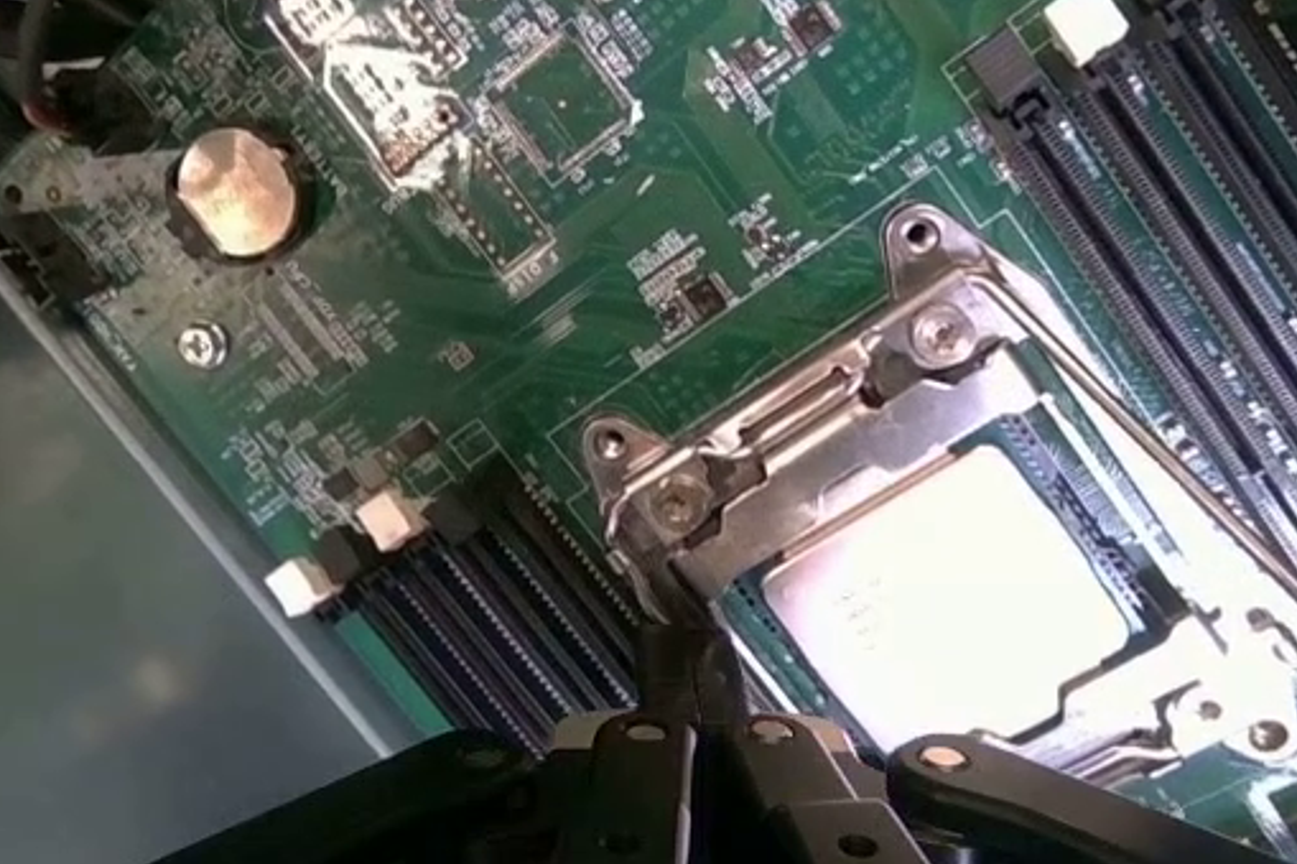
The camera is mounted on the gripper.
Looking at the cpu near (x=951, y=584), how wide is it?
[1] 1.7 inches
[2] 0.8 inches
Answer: [1] 1.7 inches
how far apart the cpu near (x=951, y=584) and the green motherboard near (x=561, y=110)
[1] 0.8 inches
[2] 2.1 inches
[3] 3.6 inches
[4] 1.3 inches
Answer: [3] 3.6 inches
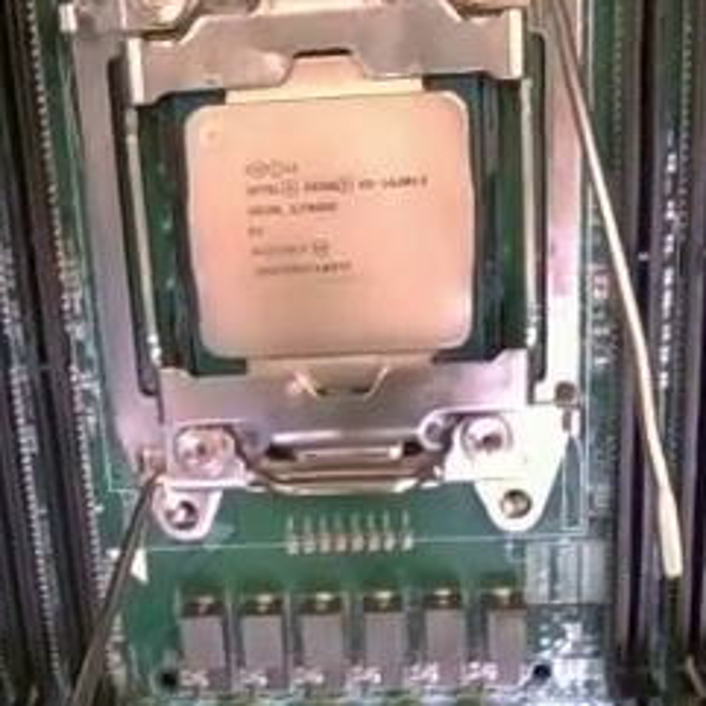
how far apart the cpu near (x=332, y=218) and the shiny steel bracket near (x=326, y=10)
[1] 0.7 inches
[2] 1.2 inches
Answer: [2] 1.2 inches
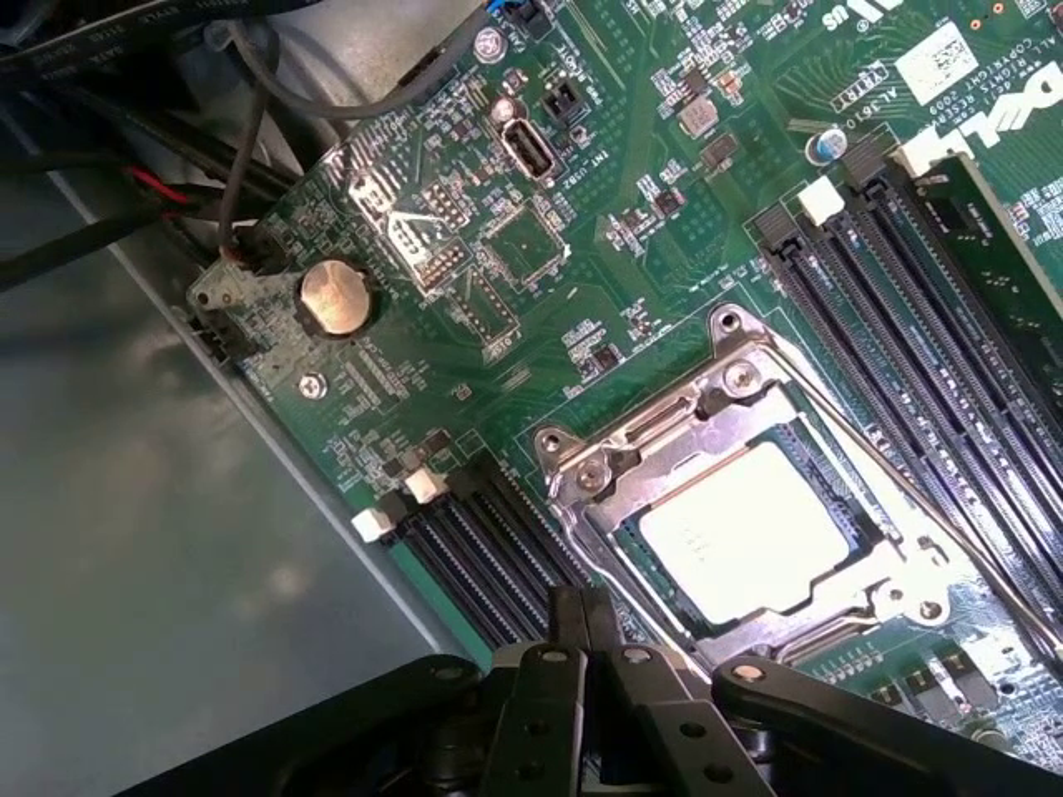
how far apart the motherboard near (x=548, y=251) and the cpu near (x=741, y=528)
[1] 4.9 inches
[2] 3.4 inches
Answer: [2] 3.4 inches
